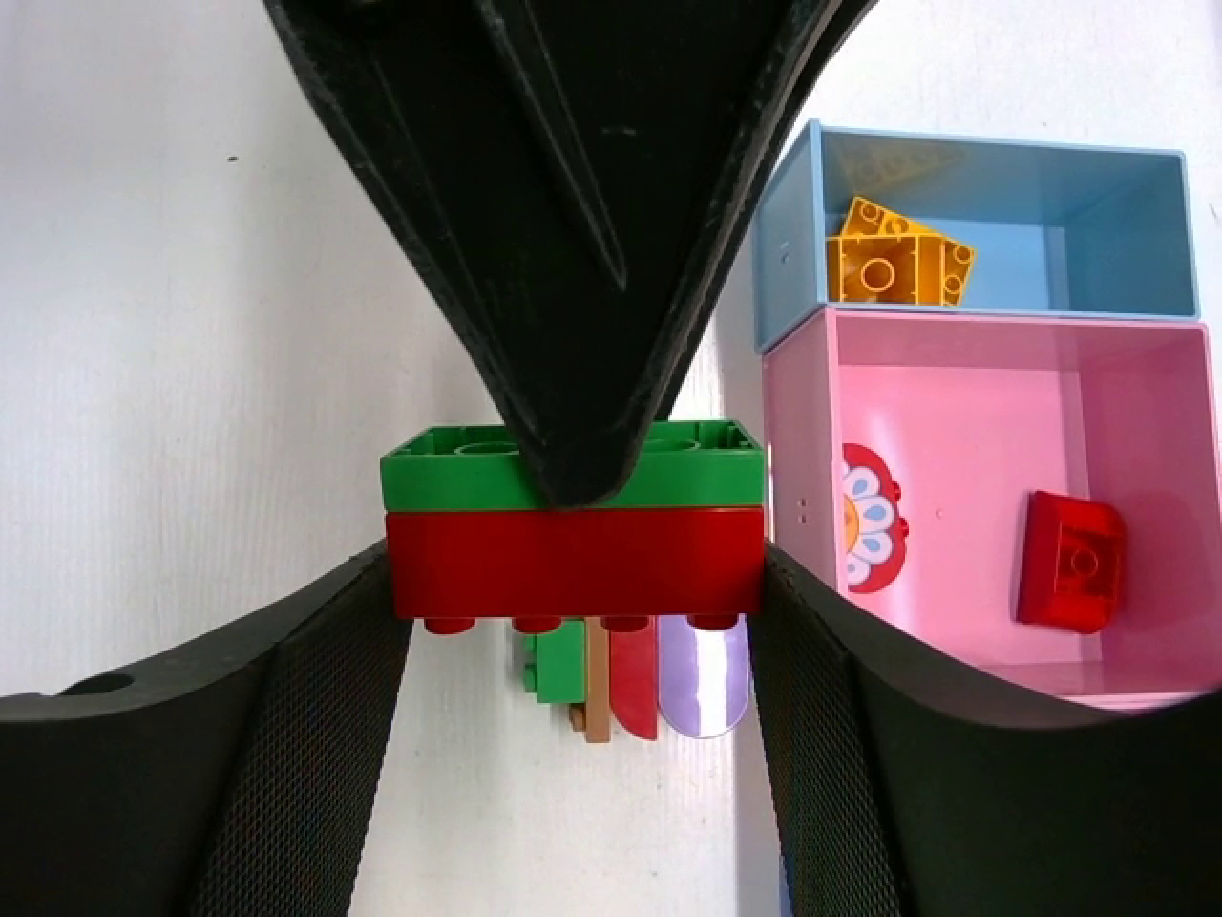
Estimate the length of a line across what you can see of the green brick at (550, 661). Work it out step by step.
Real size ~ 2.3 cm
Edges: (527, 661), (585, 661)
Apparent size = 585 - 527 = 58 px
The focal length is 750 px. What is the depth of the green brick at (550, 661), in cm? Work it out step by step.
Depth = focal length * real size / apparent size = 750 * 2.3 / 58 = 29.7 cm
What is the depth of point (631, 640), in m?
0.299
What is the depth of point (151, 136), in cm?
32.8
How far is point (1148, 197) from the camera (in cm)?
32.6
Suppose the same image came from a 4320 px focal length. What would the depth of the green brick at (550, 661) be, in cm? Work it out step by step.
Depth = focal length * real size / apparent size = 4320 * 2.3 / 58 = 171.3 cm
